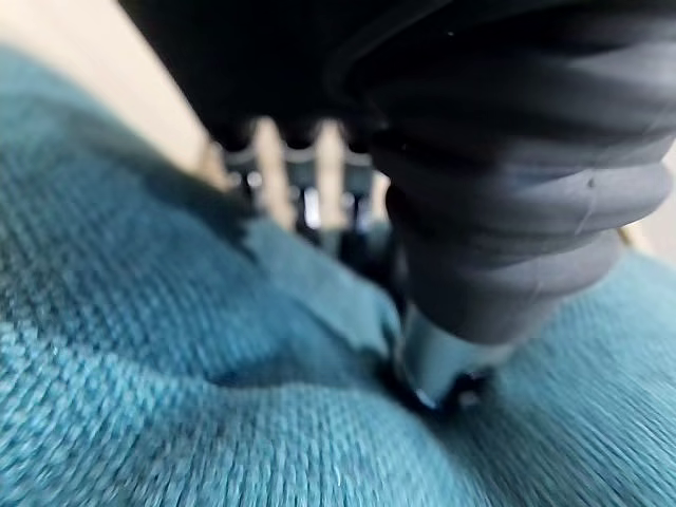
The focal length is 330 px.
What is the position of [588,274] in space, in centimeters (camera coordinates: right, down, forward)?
(4.6, 0.0, 6.3)

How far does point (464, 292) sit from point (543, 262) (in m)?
0.015

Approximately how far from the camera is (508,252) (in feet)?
0.197

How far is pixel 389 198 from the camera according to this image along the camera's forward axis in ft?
0.233

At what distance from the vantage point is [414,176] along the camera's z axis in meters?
0.061

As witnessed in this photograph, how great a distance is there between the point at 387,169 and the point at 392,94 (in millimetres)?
13

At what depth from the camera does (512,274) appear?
2.42 inches

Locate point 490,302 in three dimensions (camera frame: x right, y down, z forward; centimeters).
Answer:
(2.8, 0.6, 6.4)

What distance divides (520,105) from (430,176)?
0.054 feet

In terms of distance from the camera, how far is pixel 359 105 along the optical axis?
7.4 centimetres

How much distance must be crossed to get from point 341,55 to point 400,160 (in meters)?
0.023

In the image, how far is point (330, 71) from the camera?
68 mm

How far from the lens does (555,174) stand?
5.3cm

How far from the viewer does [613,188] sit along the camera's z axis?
5.4 centimetres

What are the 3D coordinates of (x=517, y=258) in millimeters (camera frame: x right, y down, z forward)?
(32, -3, 61)

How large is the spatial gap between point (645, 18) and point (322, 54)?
0.052 metres

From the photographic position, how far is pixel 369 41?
0.056 meters

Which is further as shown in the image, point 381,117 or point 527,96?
point 381,117

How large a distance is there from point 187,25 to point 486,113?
6.5 centimetres

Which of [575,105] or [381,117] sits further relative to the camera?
[381,117]
